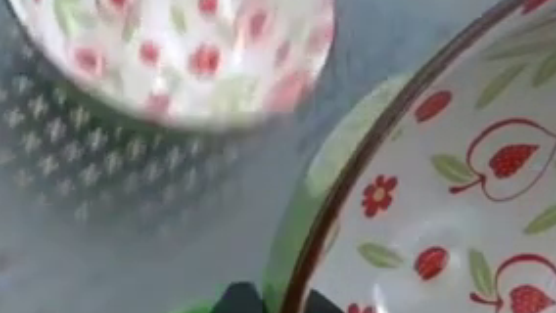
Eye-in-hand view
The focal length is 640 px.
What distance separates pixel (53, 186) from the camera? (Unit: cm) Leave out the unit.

22.5

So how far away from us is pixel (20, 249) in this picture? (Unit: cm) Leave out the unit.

20.9

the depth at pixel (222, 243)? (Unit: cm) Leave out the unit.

24.4

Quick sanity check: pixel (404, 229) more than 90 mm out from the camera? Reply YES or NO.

YES.

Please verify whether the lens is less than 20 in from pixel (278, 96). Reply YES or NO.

YES.

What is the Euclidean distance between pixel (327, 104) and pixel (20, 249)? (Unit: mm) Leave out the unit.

155

